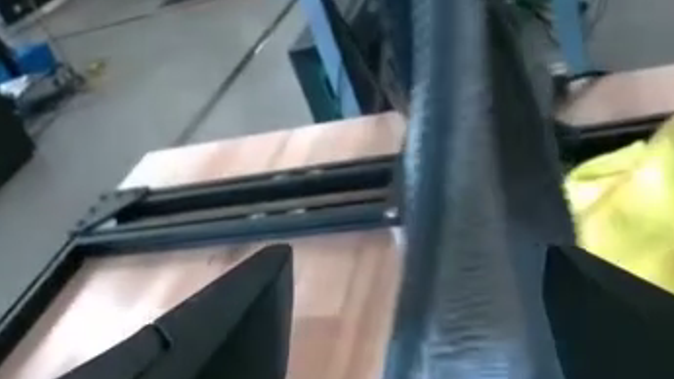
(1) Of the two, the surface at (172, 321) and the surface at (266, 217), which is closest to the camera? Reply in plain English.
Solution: Of the surface at (172, 321) and the surface at (266, 217), the camera is closer to the surface at (172, 321).
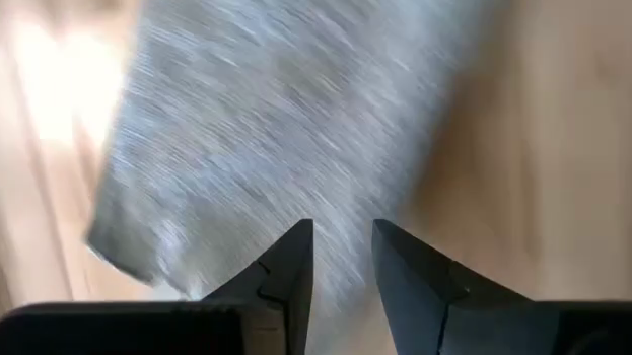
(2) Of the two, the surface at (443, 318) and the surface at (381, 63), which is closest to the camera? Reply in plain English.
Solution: Of the surface at (443, 318) and the surface at (381, 63), the camera is closer to the surface at (443, 318).
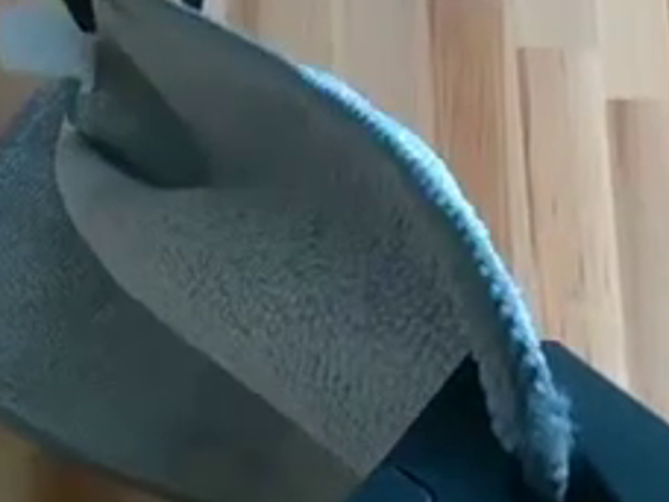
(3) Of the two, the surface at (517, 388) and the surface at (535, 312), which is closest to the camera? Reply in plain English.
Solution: Of the surface at (517, 388) and the surface at (535, 312), the camera is closer to the surface at (517, 388).
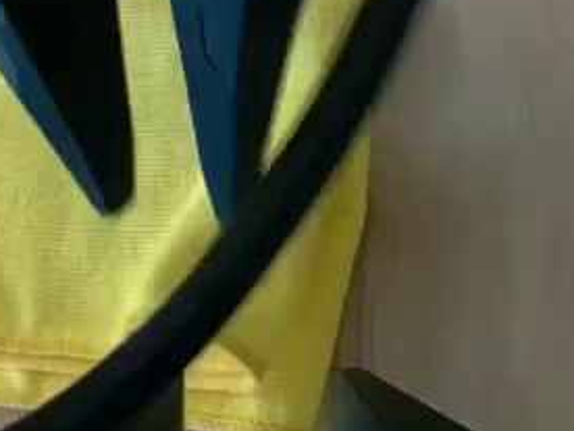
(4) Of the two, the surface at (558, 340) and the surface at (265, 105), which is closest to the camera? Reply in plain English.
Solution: Of the surface at (558, 340) and the surface at (265, 105), the camera is closer to the surface at (265, 105).
